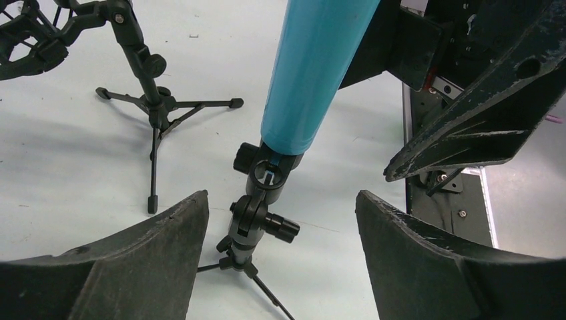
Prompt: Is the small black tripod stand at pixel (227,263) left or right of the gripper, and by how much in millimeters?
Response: 59 millimeters left

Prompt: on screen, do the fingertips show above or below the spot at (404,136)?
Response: below

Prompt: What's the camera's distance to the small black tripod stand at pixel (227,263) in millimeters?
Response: ~303 millimeters

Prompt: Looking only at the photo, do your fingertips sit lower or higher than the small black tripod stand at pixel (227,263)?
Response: higher

